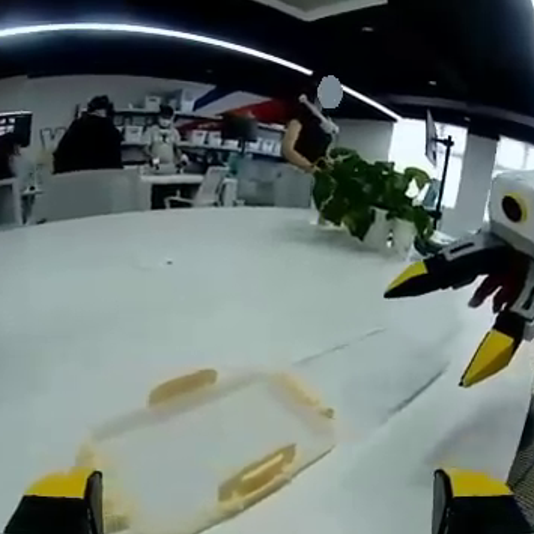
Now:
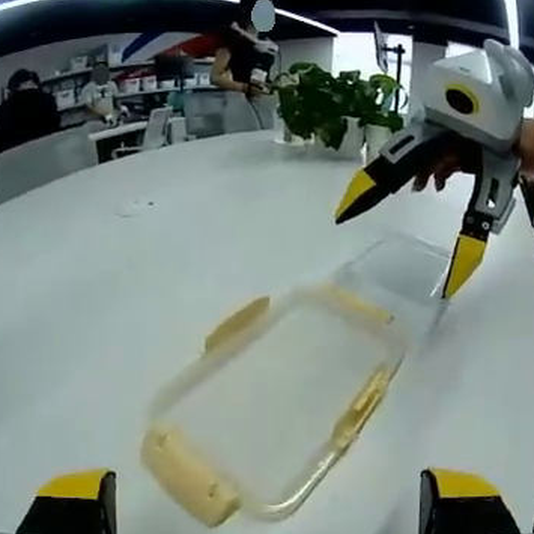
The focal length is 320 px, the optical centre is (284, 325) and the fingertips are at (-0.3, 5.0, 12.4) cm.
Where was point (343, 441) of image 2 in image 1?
[230, 505]
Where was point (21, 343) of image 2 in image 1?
[20, 351]
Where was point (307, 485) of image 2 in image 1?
[189, 530]
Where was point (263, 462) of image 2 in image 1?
[162, 501]
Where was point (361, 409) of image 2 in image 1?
[252, 482]
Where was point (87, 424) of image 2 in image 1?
[45, 430]
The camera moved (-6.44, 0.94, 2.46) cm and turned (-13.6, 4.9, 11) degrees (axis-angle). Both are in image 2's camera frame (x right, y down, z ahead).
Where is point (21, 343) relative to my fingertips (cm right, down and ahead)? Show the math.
Match in image 1: (20, 351)
Lens distortion: too large to triangulate
Depth by eye ≈ 22.4 cm
Right of the camera ≈ -24.6 cm
Down from the camera ≈ 1.7 cm
Offset = (right, down, depth) − fingertips = (-24.6, 1.7, 22.4) − (-0.3, 5.0, 12.4) = (-24.3, -3.3, 10.0) cm
Between the fingers? no
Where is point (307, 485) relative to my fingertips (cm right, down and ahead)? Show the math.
Match in image 1: (189, 530)
Lens distortion: too large to triangulate
Depth by eye ≈ 15.7 cm
Right of the camera ≈ 1.3 cm
Down from the camera ≈ 8.6 cm
Offset = (right, down, depth) − fingertips = (1.3, 8.6, 15.7) − (-0.3, 5.0, 12.4) = (1.6, 3.6, 3.3) cm
Between the fingers? no
